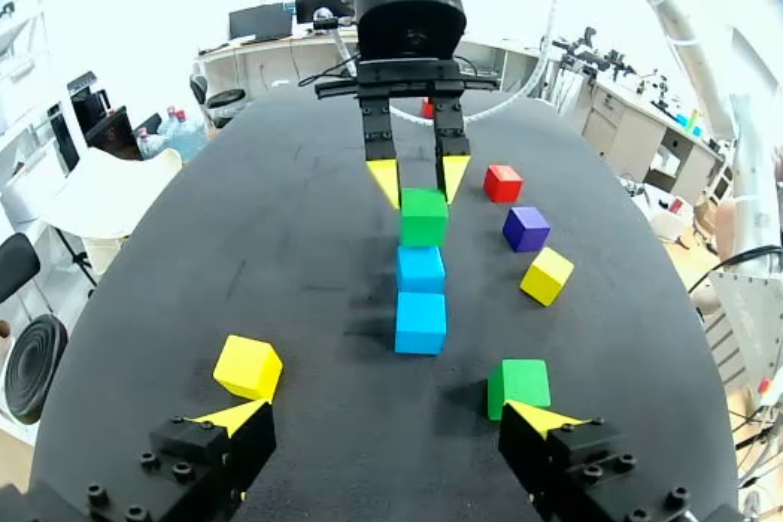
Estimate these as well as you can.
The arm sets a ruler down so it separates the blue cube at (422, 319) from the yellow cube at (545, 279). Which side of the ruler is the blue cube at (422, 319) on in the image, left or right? left
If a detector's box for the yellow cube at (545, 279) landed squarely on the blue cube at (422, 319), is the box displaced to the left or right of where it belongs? left
